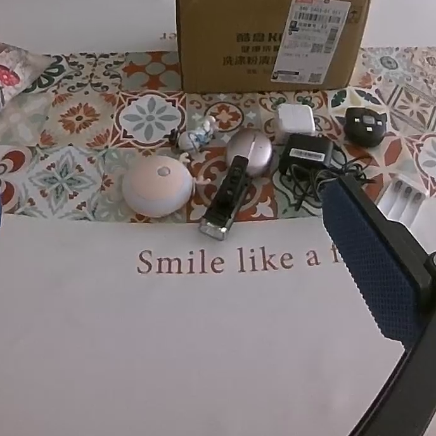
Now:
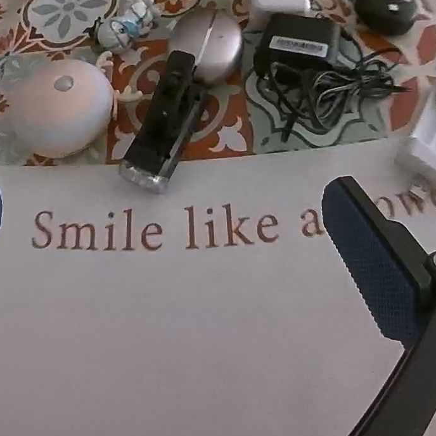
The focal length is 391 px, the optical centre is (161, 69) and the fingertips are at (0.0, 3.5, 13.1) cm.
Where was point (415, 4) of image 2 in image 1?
[386, 125]
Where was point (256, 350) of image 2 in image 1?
[282, 331]
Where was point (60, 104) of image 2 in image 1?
[163, 184]
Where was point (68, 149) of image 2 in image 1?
[164, 213]
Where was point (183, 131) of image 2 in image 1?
[238, 204]
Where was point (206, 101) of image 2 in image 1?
[249, 187]
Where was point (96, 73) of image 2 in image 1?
[182, 166]
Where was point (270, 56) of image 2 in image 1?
[290, 160]
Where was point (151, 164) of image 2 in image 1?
[219, 222]
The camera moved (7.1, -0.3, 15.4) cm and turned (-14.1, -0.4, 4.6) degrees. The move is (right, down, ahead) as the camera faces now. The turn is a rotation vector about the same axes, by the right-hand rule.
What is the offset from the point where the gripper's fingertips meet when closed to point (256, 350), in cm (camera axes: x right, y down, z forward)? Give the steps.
In image 1: (282, 331)
Lens distortion: too large to triangulate
Estimated depth: about 16.3 cm
Right of the camera: about 5.0 cm
Down from the camera: about 14.8 cm
Offset = (right, down, depth) - fingertips = (5.0, 14.8, 16.3) - (0.0, 3.5, 13.1) = (5.0, 11.3, 3.2) cm
Is that point where the fingertips would close? no
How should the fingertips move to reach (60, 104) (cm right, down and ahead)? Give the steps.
In image 1: (163, 184)
Lens distortion: small
With the camera's turn undone = (163, 184) rotated by (14.1, 0.4, -4.6) degrees = (171, 84)
Shift in x = 171 - 60 = 111 px
Pixels from centre = 171 - 161 = 10 px
Depth = (focal length * move right - pixels from centre * move ahead) / shift = (391 * 7.1 - 10 * 15.4) / 111 = (2776.1 - 154) / 111 = 2622.1 / 111 = 23.6 cm
Right of the camera: about -6.3 cm
Down from the camera: about 2.1 cm
Offset = (right, down, depth) - fingertips = (-6.3, 2.1, 23.6) - (0.0, 3.5, 13.1) = (-6.3, -1.4, 10.5) cm
Is that point where the fingertips would close? no
